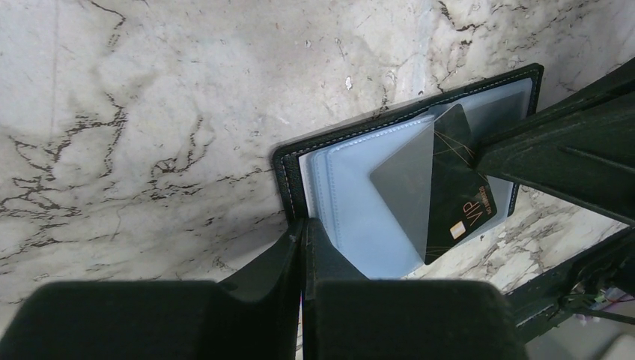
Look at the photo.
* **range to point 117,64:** 3.8 inches
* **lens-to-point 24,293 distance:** 4.4 inches
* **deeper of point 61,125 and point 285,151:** point 285,151
